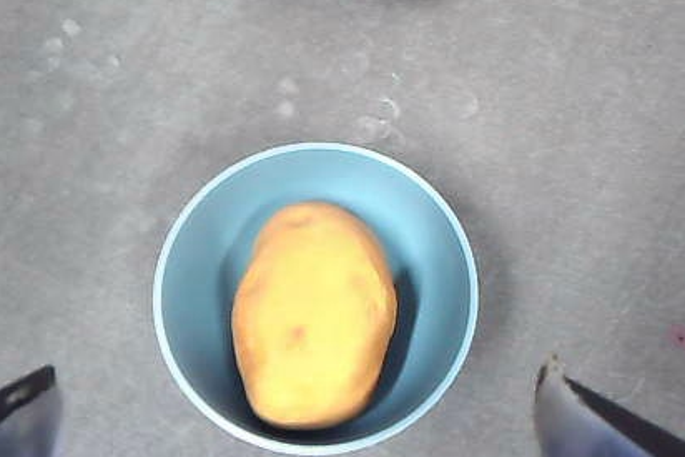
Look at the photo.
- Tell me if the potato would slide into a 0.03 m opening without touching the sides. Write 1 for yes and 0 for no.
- 0
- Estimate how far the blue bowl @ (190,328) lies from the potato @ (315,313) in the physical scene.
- 0.054 m.
